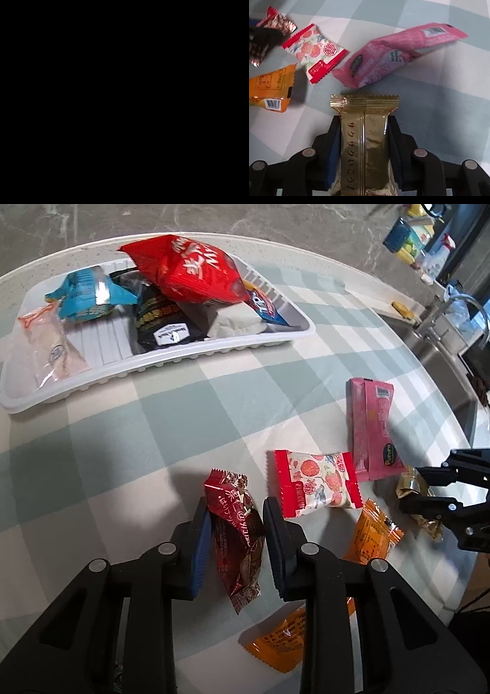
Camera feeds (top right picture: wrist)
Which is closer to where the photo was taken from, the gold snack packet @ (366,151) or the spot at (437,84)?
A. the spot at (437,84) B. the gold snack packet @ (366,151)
B.
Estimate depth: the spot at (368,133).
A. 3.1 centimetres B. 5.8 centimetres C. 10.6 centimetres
C.
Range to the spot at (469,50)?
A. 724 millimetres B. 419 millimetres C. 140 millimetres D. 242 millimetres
C.
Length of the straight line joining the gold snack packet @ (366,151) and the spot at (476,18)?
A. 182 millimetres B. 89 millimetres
A.
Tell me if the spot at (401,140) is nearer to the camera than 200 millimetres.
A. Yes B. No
A.
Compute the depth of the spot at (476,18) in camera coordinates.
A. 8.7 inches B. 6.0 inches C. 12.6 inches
B.
